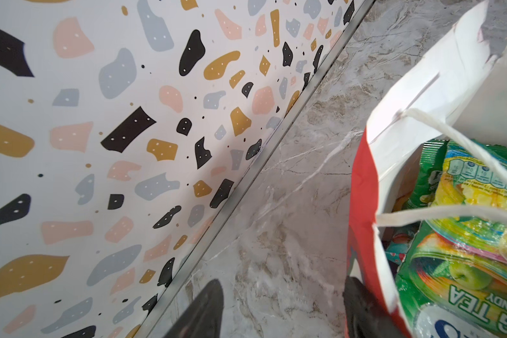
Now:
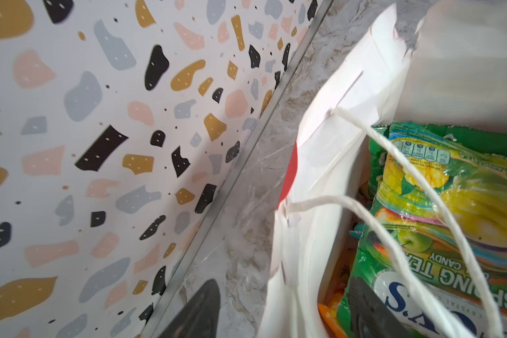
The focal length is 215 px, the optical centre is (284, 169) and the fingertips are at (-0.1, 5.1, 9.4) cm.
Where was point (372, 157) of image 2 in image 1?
[421, 174]
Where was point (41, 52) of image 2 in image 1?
[82, 22]
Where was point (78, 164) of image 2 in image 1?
[104, 143]
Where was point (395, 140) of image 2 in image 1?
[454, 158]
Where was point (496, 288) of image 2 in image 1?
out of view
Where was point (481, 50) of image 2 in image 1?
out of view
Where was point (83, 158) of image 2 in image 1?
[110, 137]
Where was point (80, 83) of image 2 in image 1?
[117, 59]
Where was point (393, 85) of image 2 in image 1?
[466, 95]
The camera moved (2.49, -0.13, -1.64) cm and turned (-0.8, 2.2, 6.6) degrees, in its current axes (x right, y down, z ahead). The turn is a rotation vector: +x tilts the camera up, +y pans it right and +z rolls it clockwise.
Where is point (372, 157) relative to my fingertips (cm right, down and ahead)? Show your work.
Same point in image 1: (421, 174)
Lens distortion: small
Without the rotation = (421, 174) rotated by (0.8, -2.2, -6.6) degrees = (409, 156)
Disparity in x = 409 - 372 = 37 px
Pixels from centre = 409 - 284 = 125 px
Depth = (focal length * move right - pixels from centre * move ahead) / disparity = (215 * 2.49 - 125 * (-1.64)) / 37 = (535.35 - (-205)) / 37 = 740.35 / 37 = 20.0 cm
Right of the camera = (x - centre x) * depth / focal length = (372 - 284) * 20.0 / 215 = 8.2 cm
Down from the camera = (y - centre y) * depth / focal length = (157 - 169) * 20.0 / 215 = -1.1 cm
From the fingertips = (right, down, depth) - fingertips = (8.2, -1.1, 20.0) - (-0.1, 5.1, 9.4) = (8.3, -6.2, 10.6) cm
If I closed now, would that point be between the fingertips? no
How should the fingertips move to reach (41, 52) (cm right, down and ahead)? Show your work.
Same point in image 1: (82, 22)
Lens distortion: small, but non-square pixels can throw off triangulation
Depth by eye: about 18.1 cm
Right of the camera: about -20.5 cm
Down from the camera: about -9.3 cm
From the fingertips = (right, down, depth) - fingertips = (-20.5, -9.3, 18.1) - (-0.1, 5.1, 9.4) = (-20.4, -14.4, 8.7) cm
If I closed now, would that point be between the fingertips? no
